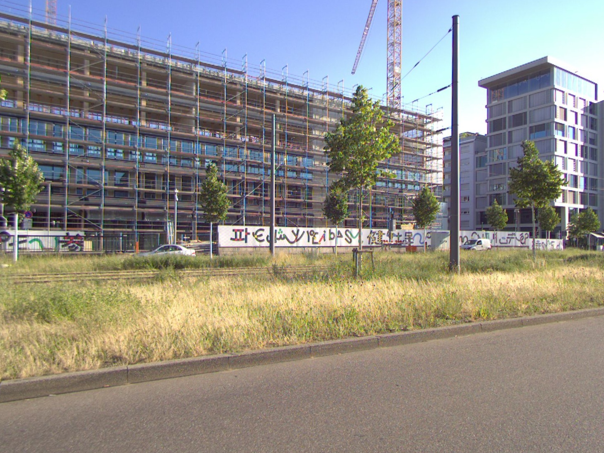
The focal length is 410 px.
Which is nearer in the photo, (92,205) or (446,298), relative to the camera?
(446,298)

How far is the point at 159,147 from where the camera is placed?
43035 millimetres

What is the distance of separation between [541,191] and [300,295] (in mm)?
14392

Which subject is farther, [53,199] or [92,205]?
[92,205]

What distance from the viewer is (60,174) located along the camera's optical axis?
39138 millimetres

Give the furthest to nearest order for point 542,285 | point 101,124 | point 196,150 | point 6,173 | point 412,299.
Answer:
point 196,150, point 101,124, point 6,173, point 542,285, point 412,299

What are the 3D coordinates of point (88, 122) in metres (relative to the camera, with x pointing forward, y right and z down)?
(40.48, -21.18, -9.91)

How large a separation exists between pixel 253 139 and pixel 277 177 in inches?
205

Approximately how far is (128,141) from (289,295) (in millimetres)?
37966

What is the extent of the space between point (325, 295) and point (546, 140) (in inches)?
3420

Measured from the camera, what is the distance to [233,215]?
48.4 meters

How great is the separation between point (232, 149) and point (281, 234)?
493 inches

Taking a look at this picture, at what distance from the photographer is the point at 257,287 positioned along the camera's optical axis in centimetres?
974

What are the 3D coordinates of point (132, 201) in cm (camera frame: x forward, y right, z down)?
(4207, -1749, -248)

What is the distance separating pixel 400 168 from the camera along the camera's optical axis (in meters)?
60.9

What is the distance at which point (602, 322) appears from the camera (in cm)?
684

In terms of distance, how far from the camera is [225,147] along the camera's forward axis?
155 ft

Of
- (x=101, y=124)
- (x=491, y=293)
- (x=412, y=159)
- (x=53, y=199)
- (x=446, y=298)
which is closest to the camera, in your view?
(x=446, y=298)

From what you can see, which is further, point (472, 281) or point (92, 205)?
point (92, 205)

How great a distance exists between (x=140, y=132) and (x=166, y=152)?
3505mm

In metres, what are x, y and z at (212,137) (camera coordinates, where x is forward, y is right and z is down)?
(47.31, -10.39, -9.86)

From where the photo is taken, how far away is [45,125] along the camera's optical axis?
38.4m

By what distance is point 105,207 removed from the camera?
41132mm
